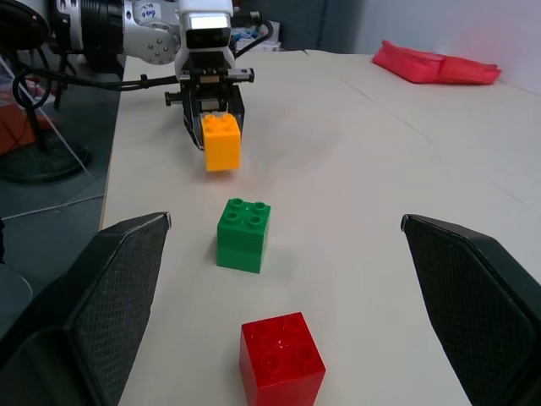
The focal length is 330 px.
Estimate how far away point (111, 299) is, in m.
0.064
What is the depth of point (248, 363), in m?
0.150
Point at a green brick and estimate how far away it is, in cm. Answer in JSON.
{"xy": [243, 226], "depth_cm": 21.8}
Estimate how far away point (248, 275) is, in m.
0.230
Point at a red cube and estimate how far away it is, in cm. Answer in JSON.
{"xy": [282, 368], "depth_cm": 14.3}
